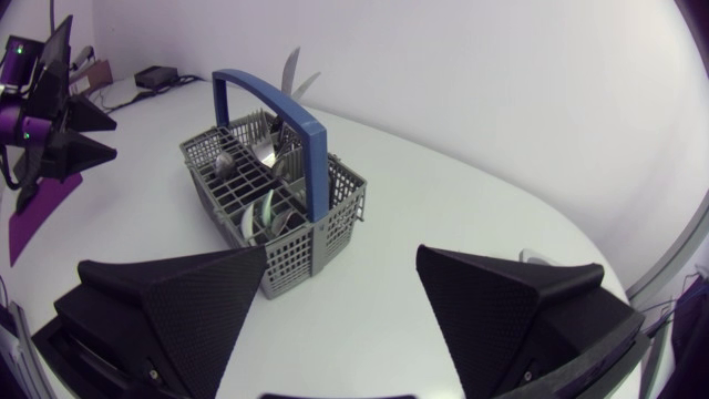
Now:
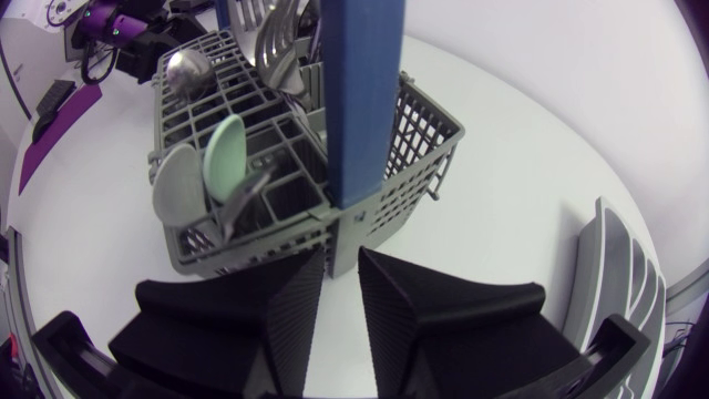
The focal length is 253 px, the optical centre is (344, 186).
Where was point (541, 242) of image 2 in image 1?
hidden
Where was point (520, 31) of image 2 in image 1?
[452, 106]
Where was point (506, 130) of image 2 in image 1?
[439, 206]
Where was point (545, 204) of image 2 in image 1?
hidden
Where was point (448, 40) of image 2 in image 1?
[388, 121]
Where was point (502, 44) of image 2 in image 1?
[437, 120]
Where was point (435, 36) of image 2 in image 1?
[377, 118]
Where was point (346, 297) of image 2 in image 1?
[318, 360]
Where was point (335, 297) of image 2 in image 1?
[311, 360]
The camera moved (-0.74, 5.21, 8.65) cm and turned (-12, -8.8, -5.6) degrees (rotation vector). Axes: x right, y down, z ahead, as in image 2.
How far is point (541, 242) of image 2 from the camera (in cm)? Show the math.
Same point in image 1: hidden, so can't triangulate
Estimated depth ≈ 21.5 cm
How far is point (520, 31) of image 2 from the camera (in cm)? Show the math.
Same point in image 1: (452, 106)
Lens distortion: too large to triangulate
Estimated depth ≈ 32.8 cm
